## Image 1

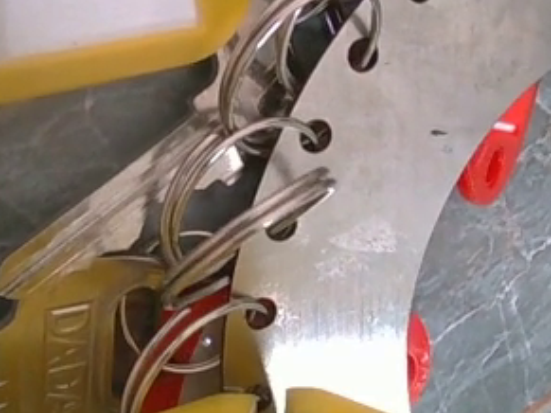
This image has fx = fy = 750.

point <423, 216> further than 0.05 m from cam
Yes
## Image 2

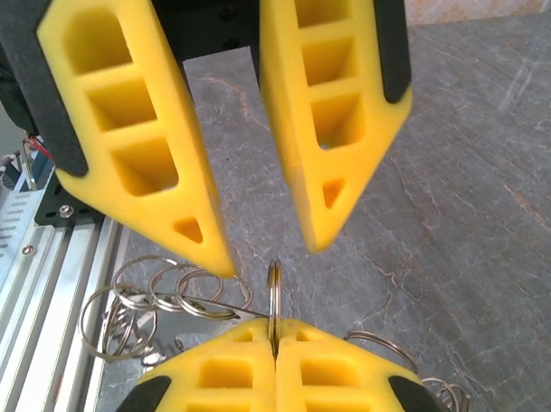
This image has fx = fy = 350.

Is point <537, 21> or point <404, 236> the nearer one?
Point <404, 236>
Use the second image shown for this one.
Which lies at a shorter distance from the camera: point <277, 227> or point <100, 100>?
Point <100, 100>
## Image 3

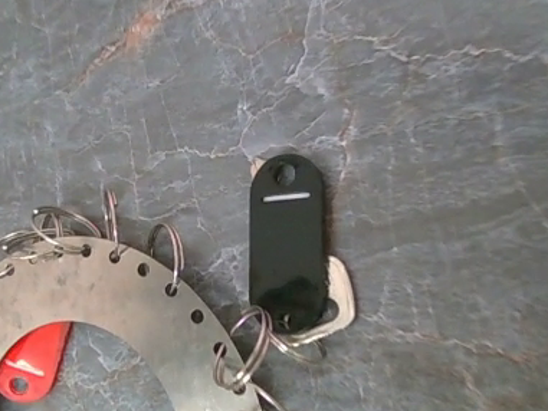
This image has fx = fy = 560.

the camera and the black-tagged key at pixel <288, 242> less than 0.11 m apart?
No
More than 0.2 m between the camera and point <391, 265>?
No
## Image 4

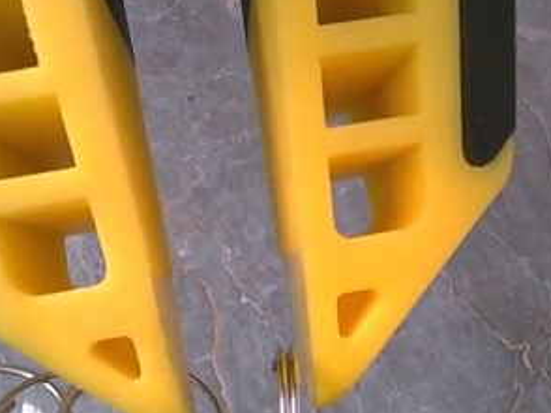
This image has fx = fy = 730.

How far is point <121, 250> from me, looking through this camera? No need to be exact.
0.08 m
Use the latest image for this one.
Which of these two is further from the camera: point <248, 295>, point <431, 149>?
Point <248, 295>
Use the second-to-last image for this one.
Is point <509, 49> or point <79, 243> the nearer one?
Point <509, 49>
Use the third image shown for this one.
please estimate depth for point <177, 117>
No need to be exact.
0.18 m
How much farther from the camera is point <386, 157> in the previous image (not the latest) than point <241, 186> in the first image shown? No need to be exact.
0.05 m
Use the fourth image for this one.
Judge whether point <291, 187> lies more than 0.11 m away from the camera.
No
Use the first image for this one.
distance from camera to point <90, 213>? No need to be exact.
0.08 m
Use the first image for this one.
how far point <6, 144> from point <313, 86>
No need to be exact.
0.04 m
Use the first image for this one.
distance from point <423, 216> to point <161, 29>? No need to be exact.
0.04 m
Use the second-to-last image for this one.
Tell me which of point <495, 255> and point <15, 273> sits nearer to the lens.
Point <495, 255>
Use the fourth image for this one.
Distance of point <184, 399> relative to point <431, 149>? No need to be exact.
0.04 m
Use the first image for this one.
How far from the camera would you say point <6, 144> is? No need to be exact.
0.08 m
